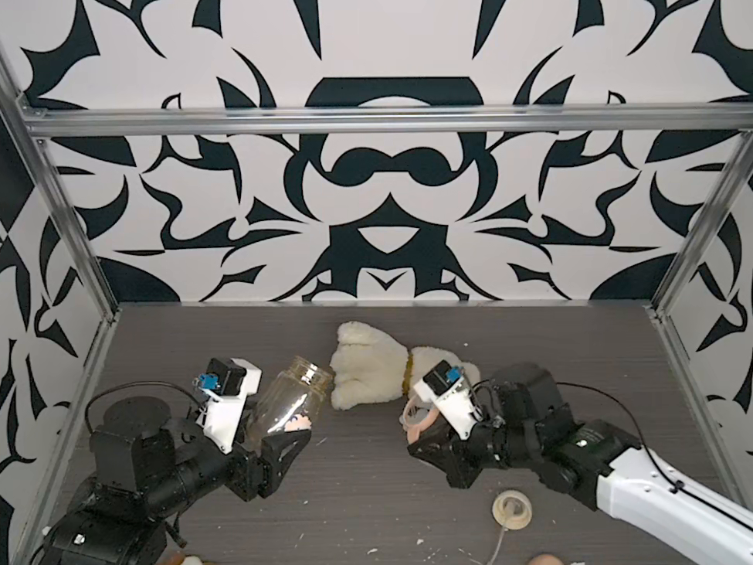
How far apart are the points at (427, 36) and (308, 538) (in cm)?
77.7
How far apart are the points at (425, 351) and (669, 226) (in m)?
0.550
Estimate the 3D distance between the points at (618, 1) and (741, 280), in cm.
52.2
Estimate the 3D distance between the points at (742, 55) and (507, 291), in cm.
54.4
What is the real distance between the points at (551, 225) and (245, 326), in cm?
64.5
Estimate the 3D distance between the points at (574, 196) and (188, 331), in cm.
82.0
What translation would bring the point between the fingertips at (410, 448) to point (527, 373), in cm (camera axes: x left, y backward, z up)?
-11.2, 16.5, 10.4
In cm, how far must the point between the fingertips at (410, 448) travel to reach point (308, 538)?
25.0
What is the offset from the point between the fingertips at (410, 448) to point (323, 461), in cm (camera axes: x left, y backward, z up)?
13.2, -21.6, -5.2
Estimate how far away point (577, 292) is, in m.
1.267
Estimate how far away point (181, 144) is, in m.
0.996
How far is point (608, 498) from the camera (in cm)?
56.0
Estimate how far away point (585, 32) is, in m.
0.861
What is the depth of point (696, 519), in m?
0.500
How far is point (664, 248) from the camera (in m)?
1.163
